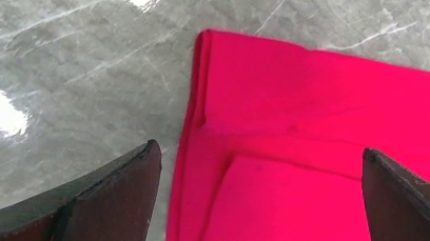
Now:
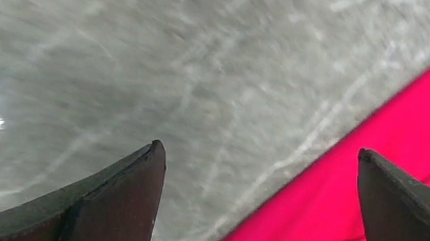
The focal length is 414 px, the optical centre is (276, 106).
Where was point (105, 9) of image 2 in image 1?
[173, 40]
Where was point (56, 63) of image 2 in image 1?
[113, 83]
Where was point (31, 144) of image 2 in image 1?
[66, 160]
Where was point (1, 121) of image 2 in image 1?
[44, 131]
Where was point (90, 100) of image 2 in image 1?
[135, 127]
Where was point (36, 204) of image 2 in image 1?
on the gripper
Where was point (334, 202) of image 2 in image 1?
out of view
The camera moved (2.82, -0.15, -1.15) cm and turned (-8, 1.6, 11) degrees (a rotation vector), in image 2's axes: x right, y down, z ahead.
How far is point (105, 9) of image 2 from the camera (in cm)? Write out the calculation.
Match in image 1: (173, 40)
Lens distortion: small
Without the rotation = (173, 40) rotated by (8, -1.6, -11) degrees = (141, 2)
Disparity in x = 141 - 105 = 36 px
Pixels from centre = 141 - 276 = -135 px
Depth = (focal length × move right - pixels from centre × move ahead) / disparity = (414 × 2.82 - (-135) × (-1.15)) / 36 = (1167.48 - 155.25) / 36 = 1012.23 / 36 = 28.1 cm
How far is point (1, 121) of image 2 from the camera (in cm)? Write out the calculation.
Match in image 1: (44, 131)
Lens distortion: small
Without the rotation = (44, 131) rotated by (8, -1.6, -11) degrees = (34, 119)
Disparity in x = 34 - 1 = 33 px
Pixels from centre = 34 - 276 = -242 px
Depth = (focal length × move right - pixels from centre × move ahead) / disparity = (414 × 2.82 - (-242) × (-1.15)) / 33 = (1167.48 - 278.3) / 33 = 889.18 / 33 = 26.9 cm
